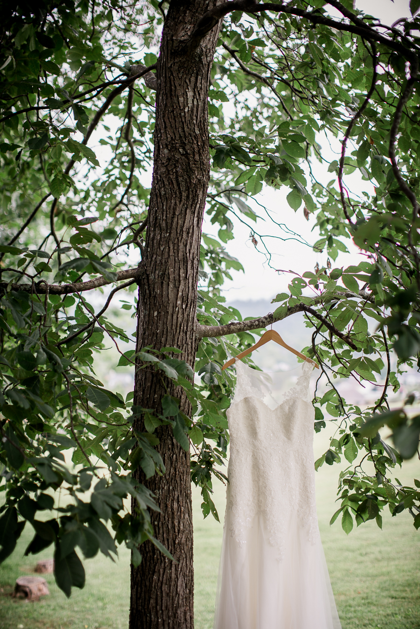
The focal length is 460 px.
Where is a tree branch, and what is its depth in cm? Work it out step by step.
Location: (349, 131)
Endpoints: (346, 217), (374, 44)
Apparent size = √((374 - 346)² + (217 - 44)²) = 175 px
True size ≈ 72.9 cm
Depth = focal length · true size / apparent size = 460 · 72.9 / 175 = 191.6 cm
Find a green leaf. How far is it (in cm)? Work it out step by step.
Location: (68, 571)
Endpoints: (57, 544), (69, 596)
Apparent size = √((69 - 57)² + (596 - 544)²) = 53 px
True size ≈ 16.5 cm
Depth = focal length · true size / apparent size = 460 · 16.5 / 53 = 143.2 cm
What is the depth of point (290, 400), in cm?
280.3
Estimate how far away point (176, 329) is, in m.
2.350
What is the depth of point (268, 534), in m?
2.562
